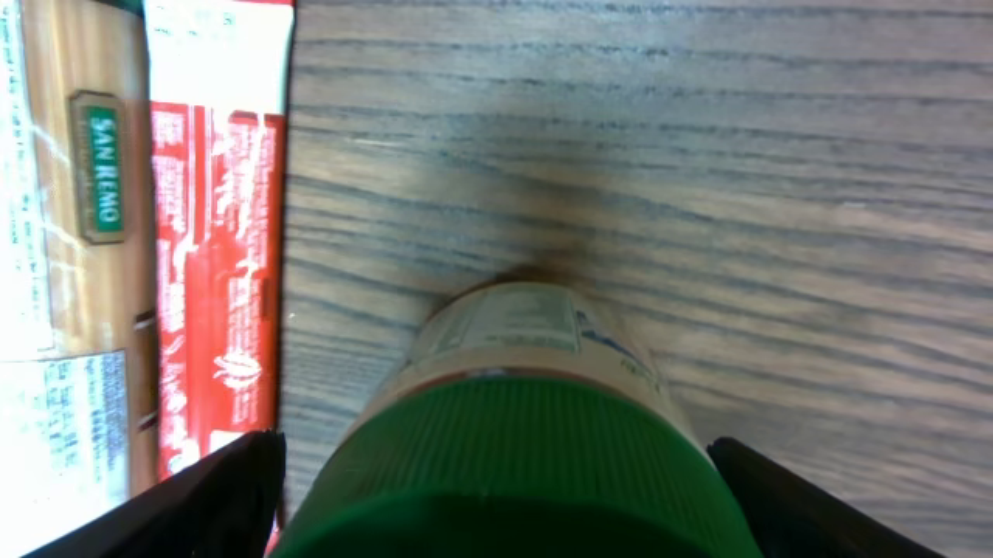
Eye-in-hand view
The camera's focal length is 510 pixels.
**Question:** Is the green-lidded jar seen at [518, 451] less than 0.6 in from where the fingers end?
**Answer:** Nope

